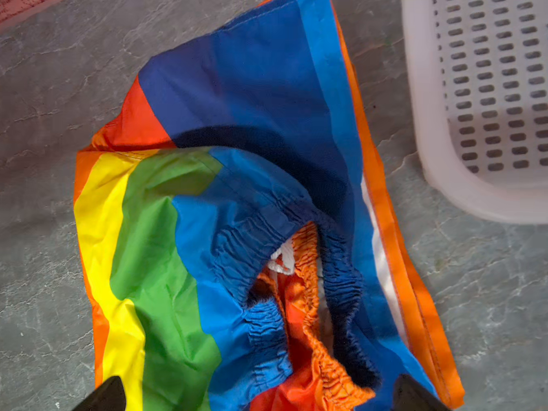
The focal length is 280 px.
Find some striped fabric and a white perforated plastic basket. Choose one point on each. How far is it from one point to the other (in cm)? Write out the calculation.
Striped fabric: pixel (216, 354), depth: about 17.0 cm
White perforated plastic basket: pixel (529, 75), depth: about 20.1 cm
Offset in the image plane: about 28.7 cm
Depth offset = 20.1 - 17.0 = 3.1 cm
Total distance = sqrt(offset in the image plane^2 + depth offset^2) = sqrt(28.7^2 + 3.1^2) = 28.9 cm
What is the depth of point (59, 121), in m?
0.306
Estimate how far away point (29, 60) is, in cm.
32.6
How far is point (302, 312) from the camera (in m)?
0.165
